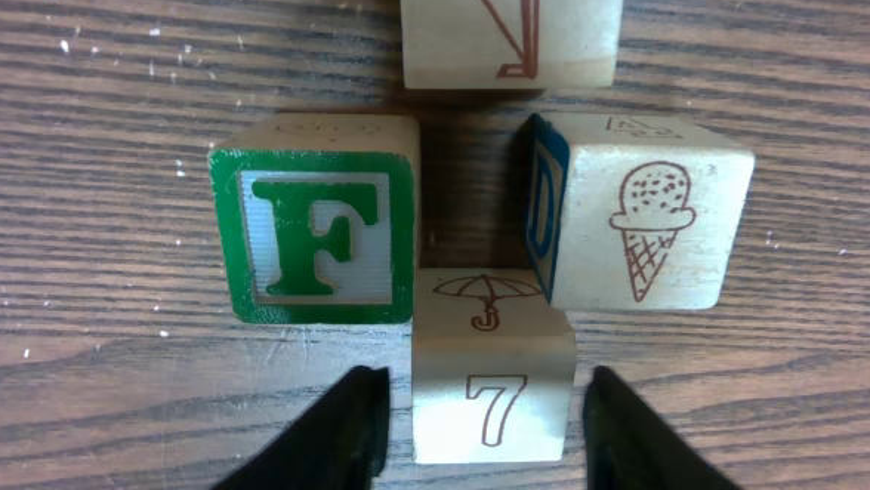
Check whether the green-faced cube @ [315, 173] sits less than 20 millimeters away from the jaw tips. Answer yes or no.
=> No.
